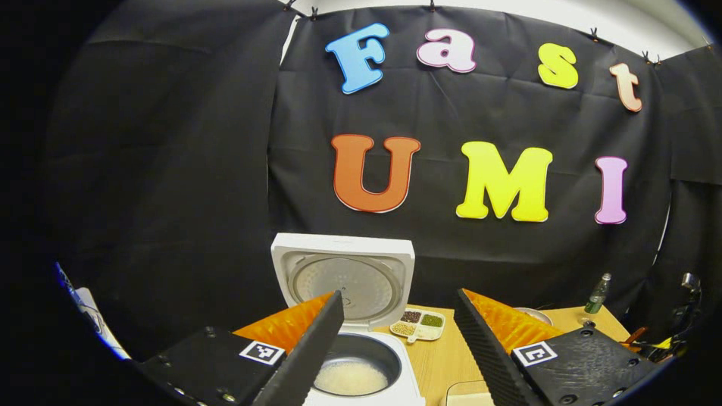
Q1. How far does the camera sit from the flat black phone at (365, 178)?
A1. This photo doesn't show any flat black phone.

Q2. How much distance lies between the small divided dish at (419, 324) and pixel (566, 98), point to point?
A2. Approximately 97.4 cm

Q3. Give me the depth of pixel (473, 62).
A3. Approximately 63.3 cm

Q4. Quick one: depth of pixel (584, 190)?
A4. Approximately 55.9 cm

